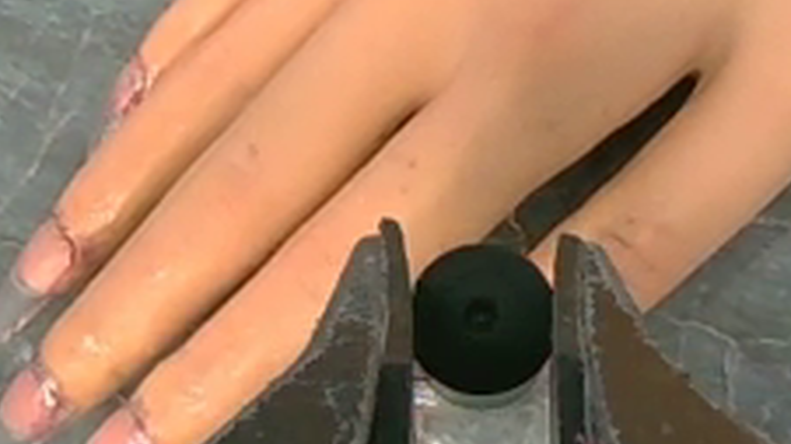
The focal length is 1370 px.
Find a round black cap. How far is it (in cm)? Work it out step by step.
Pixel: (481, 319)
Endpoints: (483, 242), (483, 403)
Span in pixels = 403 - 242 = 161 px
Real span ≈ 1.6 cm
Distance from the camera = focal length · real span / span in pixels = 1370 · 1.6 / 161 = 13.6 cm
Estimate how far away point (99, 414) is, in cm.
21.1
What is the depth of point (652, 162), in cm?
18.4
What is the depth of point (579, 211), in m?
0.19
